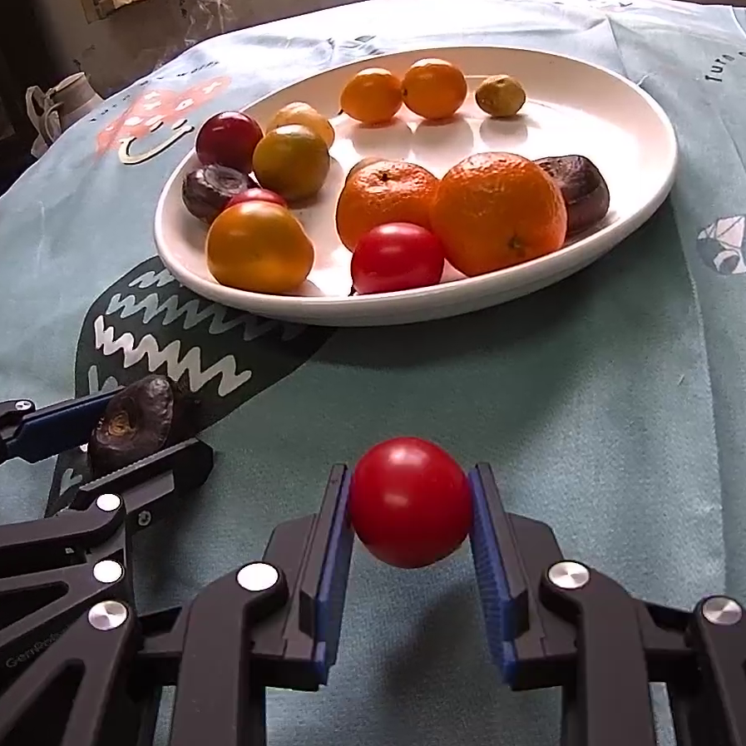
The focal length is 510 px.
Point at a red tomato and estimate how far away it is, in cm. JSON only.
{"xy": [410, 502], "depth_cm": 10.4}
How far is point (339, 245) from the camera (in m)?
0.215
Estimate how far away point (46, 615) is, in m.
0.076
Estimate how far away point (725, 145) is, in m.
0.211
